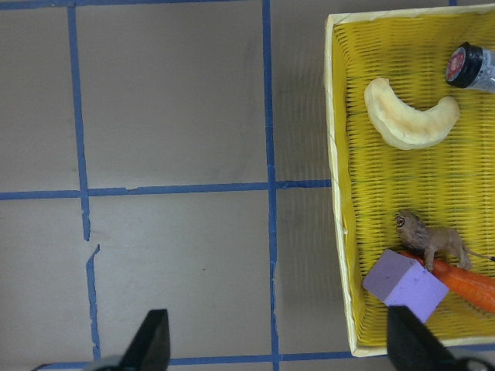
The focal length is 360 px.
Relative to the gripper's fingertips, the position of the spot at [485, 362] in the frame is lower.
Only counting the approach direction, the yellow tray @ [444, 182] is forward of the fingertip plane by 30 cm.
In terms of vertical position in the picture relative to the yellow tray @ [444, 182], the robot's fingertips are further down.
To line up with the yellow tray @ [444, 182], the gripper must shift right.
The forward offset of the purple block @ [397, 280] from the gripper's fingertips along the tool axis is 24 cm.
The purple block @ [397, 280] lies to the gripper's right.
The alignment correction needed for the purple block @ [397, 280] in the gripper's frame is 15 cm right and 7 cm down.
